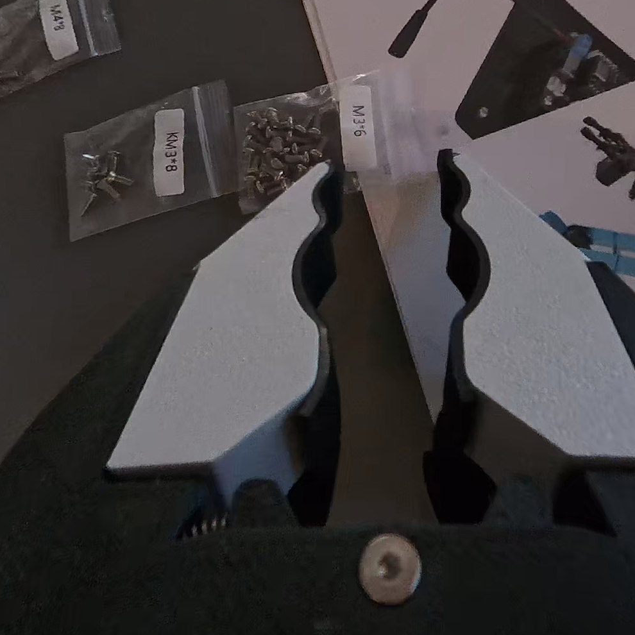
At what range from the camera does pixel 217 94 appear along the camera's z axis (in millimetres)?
173

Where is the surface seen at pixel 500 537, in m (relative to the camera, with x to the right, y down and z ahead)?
(0.019, 0.022, 0.056)

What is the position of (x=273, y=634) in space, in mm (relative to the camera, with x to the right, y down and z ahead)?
(-3, 27, 54)

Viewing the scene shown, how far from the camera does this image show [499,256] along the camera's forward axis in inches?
3.65

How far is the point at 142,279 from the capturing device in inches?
6.94

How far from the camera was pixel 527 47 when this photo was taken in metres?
0.138

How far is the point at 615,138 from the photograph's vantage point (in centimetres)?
12.8

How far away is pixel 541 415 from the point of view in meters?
0.069

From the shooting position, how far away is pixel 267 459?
0.245ft

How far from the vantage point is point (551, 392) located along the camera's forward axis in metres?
0.071

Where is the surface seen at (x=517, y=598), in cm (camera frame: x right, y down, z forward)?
(1.9, 2.5, 5.2)

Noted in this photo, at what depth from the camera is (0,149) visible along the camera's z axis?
197mm
